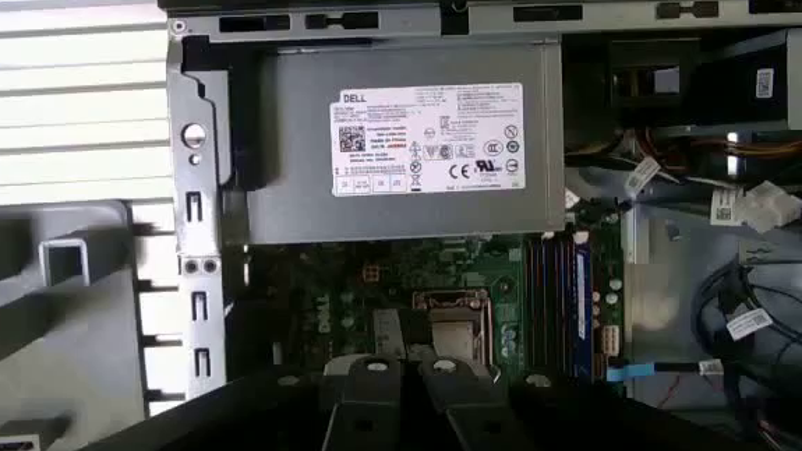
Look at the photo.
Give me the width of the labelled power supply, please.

roughly 3.0 inches

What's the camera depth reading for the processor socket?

Looks like 14.5 inches.

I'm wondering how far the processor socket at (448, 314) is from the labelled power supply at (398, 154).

Estimated: 7.2 inches.

